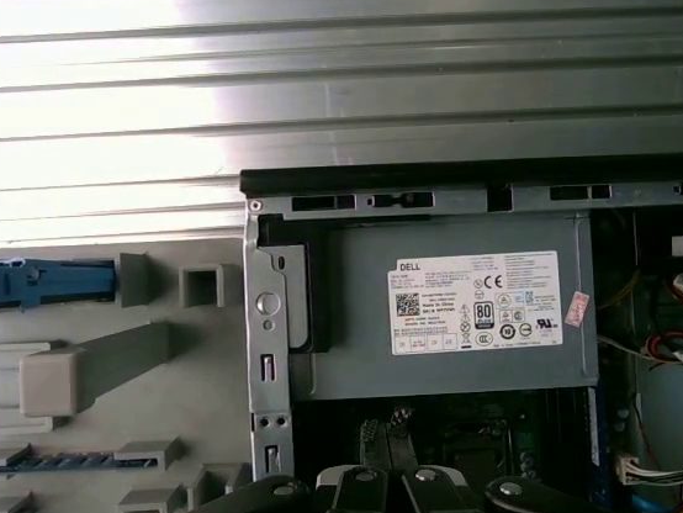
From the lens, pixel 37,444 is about 368 mm away.
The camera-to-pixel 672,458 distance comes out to 354 mm.
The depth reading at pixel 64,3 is 380 mm.
